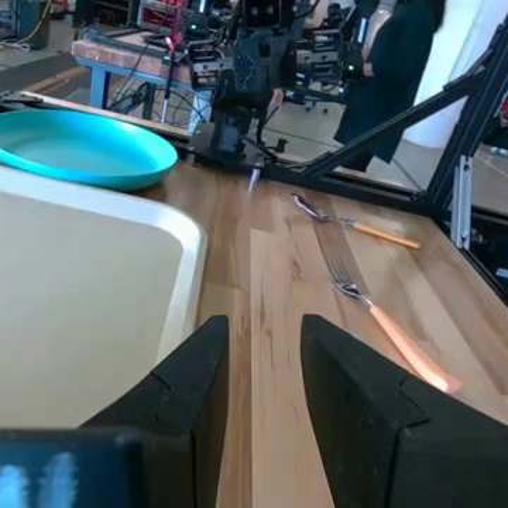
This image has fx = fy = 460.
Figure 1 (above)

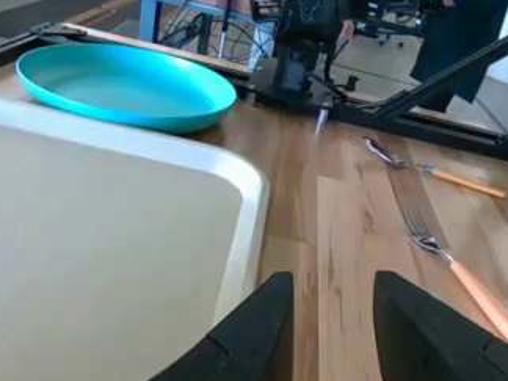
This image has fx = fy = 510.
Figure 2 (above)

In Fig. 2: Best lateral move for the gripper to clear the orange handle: left.
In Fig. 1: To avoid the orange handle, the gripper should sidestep left.
